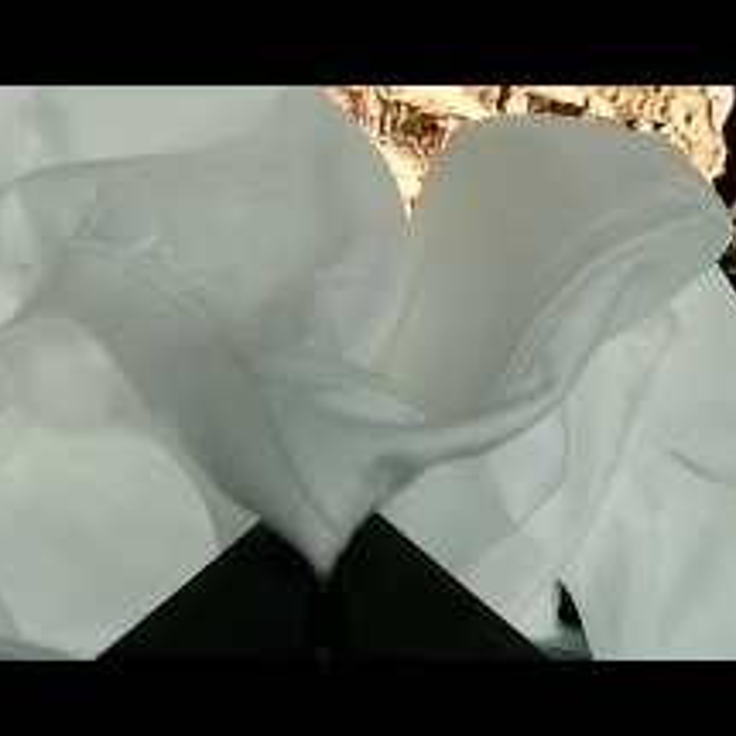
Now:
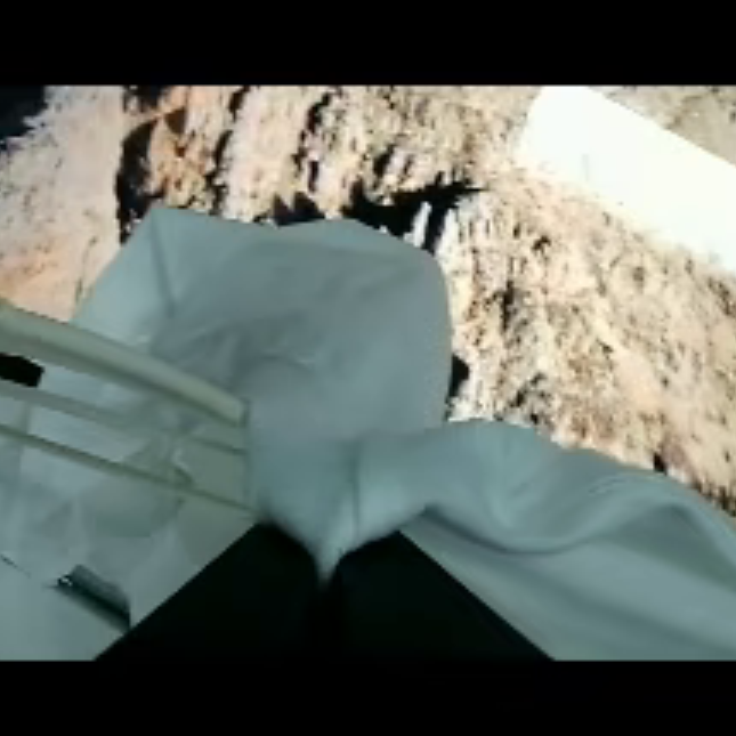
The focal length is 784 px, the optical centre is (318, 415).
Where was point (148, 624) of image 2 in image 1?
on the gripper
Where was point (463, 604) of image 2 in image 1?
on the gripper
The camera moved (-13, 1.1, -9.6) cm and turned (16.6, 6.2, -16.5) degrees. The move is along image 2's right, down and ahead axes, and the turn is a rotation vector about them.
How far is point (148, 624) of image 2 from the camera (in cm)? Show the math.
Same point in image 1: it moves with the camera, so can't triangulate
Estimated depth: about 15.0 cm
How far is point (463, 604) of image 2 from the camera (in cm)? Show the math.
Same point in image 1: it moves with the camera, so can't triangulate
Estimated depth: about 16.1 cm
